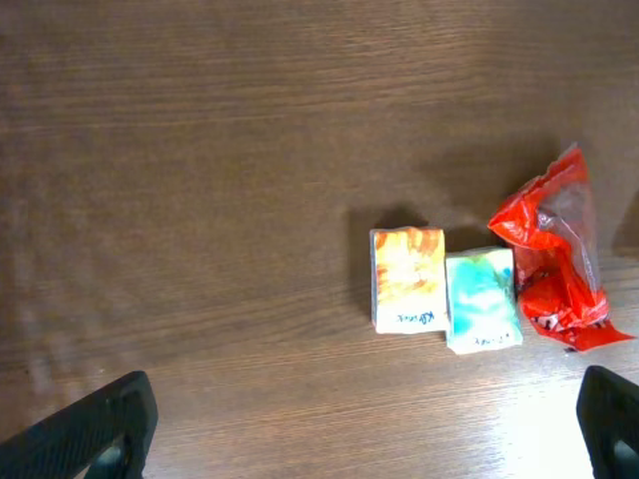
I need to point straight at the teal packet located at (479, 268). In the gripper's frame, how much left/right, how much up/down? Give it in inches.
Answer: right by 3.1 inches, then down by 3.3 inches
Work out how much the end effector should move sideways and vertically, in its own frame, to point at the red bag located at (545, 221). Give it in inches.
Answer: right by 5.1 inches, then down by 2.2 inches
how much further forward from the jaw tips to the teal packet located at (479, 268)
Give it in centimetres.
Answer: 20.5 centimetres
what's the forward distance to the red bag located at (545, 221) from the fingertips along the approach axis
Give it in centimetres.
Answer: 22.1 centimetres
